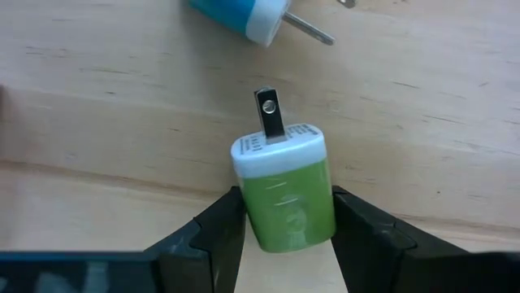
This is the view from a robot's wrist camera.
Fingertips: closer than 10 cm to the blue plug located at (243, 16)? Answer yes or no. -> yes
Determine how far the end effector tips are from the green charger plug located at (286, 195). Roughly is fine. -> It measures 3 cm.
